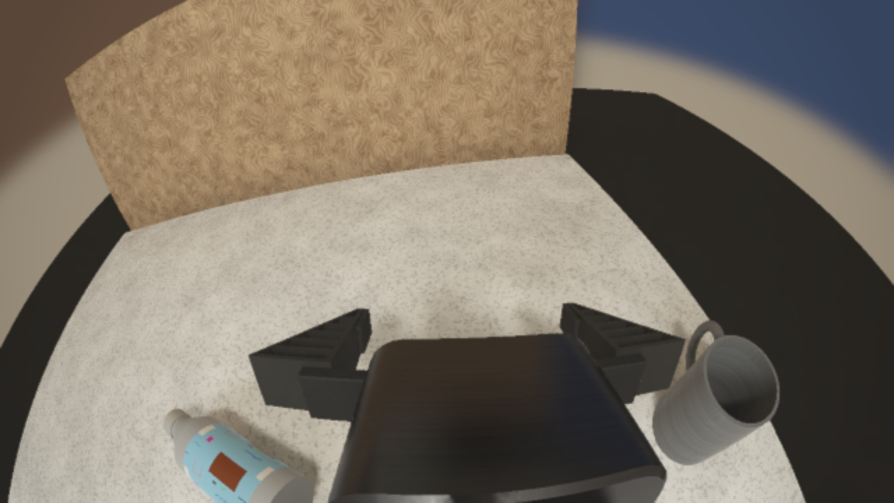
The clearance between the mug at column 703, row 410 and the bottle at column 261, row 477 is 10.9 inches.
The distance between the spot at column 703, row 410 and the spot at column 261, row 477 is 11.8 inches.
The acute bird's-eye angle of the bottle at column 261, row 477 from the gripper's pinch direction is 20 deg.
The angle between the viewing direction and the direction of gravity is 49 deg.
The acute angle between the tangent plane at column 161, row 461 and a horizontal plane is 0 deg.
